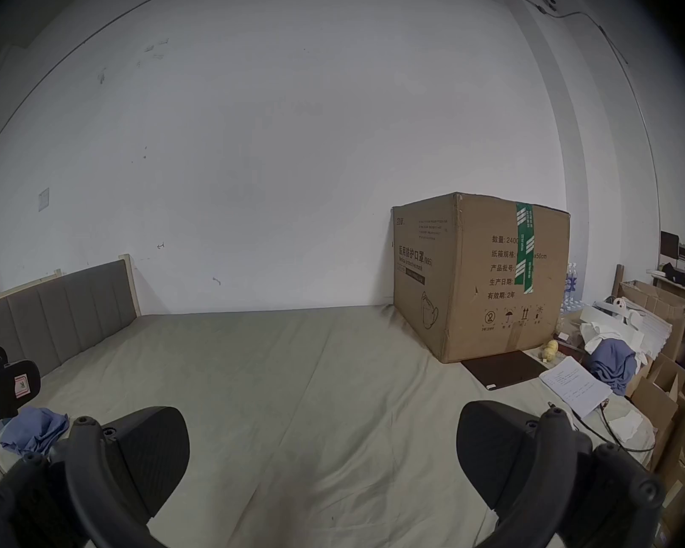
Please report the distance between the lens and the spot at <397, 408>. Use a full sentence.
Measured from the camera, the spot at <397, 408> is 479 millimetres away.
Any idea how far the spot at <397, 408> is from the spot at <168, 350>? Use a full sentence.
The Euclidean distance from the spot at <397, 408> to the spot at <168, 350> measures 801 millimetres.
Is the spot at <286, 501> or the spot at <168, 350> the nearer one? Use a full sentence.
Comparing the spot at <286, 501> with the spot at <168, 350>, the nearer to the camera is the spot at <286, 501>.
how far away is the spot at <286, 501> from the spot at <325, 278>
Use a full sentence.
The direct distance between the spot at <325, 278> and the spot at <286, 501> works out to 1008 millimetres.
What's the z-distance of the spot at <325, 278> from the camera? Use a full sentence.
Along the camera's viewing axis, the spot at <325, 278> is 1205 millimetres out.
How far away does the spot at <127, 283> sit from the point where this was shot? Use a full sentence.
The picture puts the spot at <127, 283> at a depth of 1012 millimetres.
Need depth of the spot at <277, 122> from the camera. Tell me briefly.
The depth of the spot at <277, 122> is 1026 millimetres.
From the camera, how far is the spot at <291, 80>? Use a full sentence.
Looking through the camera, the spot at <291, 80> is about 980 millimetres away.
